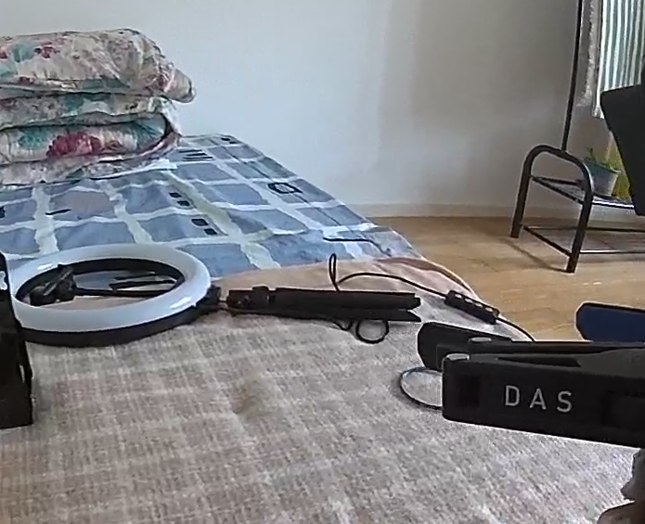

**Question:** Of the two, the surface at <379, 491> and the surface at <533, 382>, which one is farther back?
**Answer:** The surface at <379, 491>

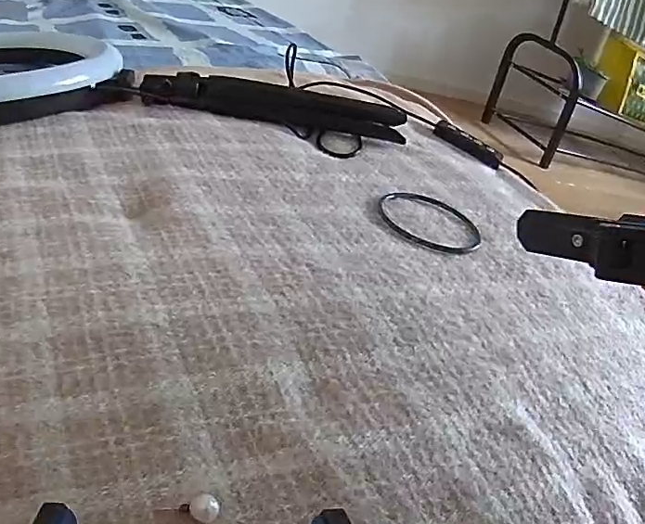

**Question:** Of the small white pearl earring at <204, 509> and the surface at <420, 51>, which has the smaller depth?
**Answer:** The small white pearl earring at <204, 509>

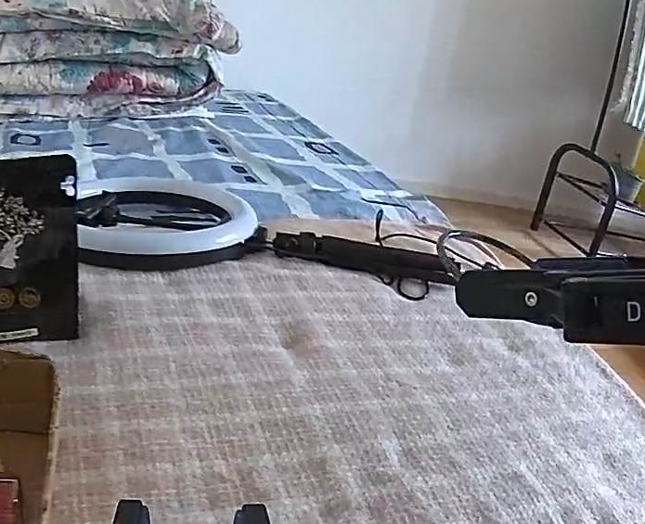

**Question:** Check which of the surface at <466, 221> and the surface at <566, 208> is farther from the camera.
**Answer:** The surface at <566, 208>

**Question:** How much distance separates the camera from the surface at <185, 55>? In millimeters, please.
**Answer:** 1141 mm

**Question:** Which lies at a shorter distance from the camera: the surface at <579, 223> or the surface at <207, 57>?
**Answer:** The surface at <207, 57>

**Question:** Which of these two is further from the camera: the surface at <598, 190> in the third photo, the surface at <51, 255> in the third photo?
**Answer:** The surface at <598, 190> in the third photo

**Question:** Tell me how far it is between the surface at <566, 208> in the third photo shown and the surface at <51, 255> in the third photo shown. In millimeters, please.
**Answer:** 2349 mm

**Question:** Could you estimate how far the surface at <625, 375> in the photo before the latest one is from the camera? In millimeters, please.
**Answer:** 302 mm

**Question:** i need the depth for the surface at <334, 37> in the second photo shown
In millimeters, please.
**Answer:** 1792 mm

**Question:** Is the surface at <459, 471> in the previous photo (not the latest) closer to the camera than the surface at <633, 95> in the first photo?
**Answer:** No

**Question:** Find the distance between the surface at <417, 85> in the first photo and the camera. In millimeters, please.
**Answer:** 1992 mm

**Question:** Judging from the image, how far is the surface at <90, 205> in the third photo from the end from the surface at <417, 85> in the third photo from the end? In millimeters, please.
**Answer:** 1377 mm

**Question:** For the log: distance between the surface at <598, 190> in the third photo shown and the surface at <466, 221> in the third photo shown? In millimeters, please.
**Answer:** 545 mm

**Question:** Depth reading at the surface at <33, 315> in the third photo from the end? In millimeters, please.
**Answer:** 513 mm

